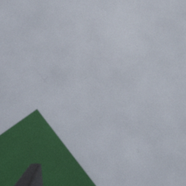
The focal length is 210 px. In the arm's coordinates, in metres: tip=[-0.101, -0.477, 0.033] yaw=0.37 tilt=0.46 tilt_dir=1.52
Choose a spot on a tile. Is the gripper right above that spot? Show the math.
Tile: pixel (11, 162)
Where the gripper would land: (98, 163)
Error right in the picture ≈ -0.085 m
Error up in the picture ≈ 0.005 m
Picture right, in the arm's axes = (cos(yaw), sin(yaw)) = (cos(0.37), sin(0.37)) = (0.932, 0.362)
Picture up, in the arm's axes = (-sin(yaw), cos(yaw)) = (-0.362, 0.932)
Move = error right · picture right + error up · picture up = -0.085 · (0.932, 0.362) + 0.005 · (-0.362, 0.932) = (-0.081, -0.026) m
New position = tip + move = (-0.101, -0.477) + (-0.081, -0.026) = (-0.182, -0.503) m
Distance to move = √((-0.081)² + (-0.026)²) = 0.085 m
Lined up (within 0.02 m)? 0.085 ≥ 0.02, so no
